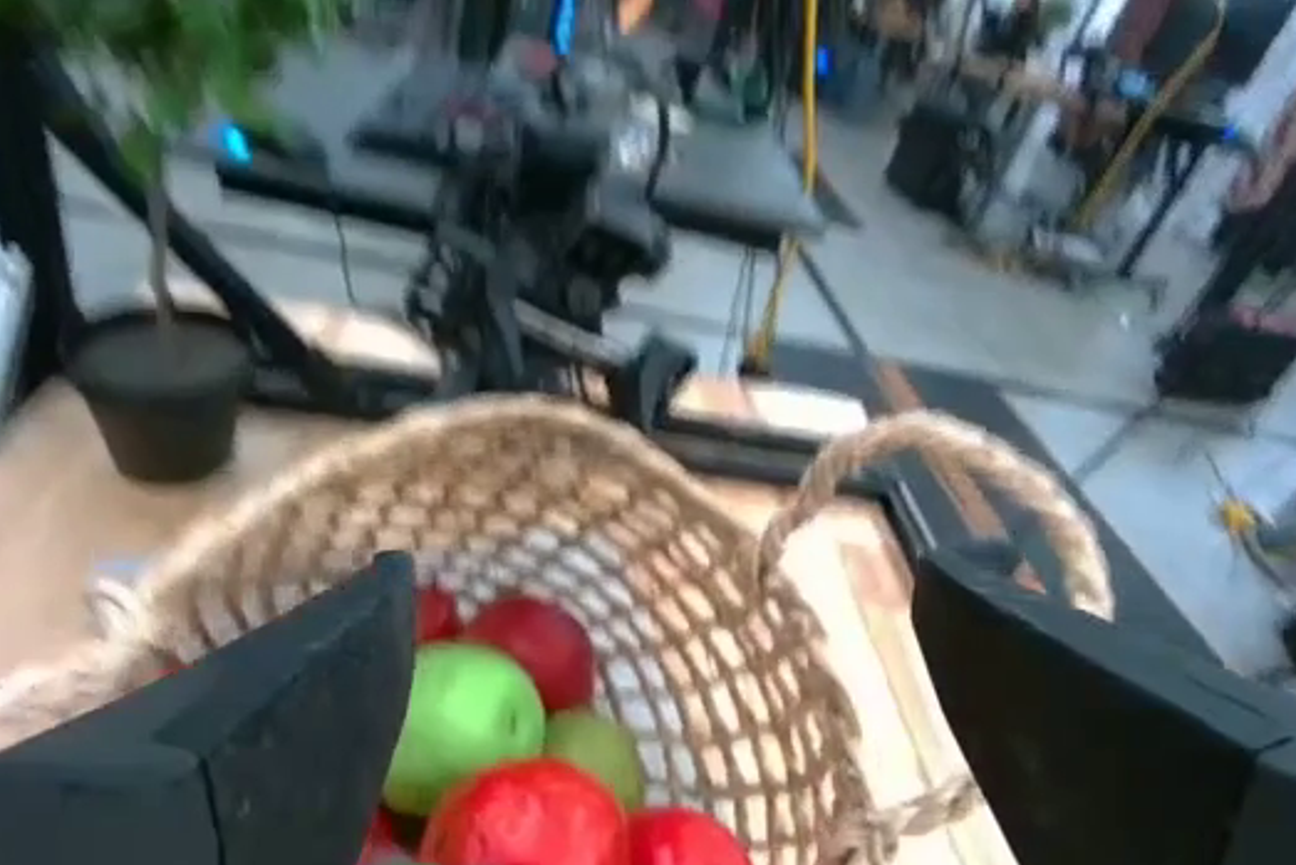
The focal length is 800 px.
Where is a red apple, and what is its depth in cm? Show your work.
Pixel: (524, 625)
Endpoints: (492, 604), (590, 690)
Apparent size = sqrt((590 - 492)^2 + (690 - 604)^2) = 130 px
Physical size ≈ 7.0 cm
Depth = focal length * physical size / apparent size = 800 * 7.0 / 130 = 43.1 cm
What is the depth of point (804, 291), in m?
3.31
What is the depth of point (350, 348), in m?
0.75
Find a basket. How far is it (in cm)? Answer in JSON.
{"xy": [536, 501], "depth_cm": 41.6}
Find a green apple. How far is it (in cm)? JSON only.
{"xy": [474, 710], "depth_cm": 34.2}
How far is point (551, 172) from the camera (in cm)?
50.1
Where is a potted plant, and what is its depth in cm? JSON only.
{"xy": [172, 55], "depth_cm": 39.5}
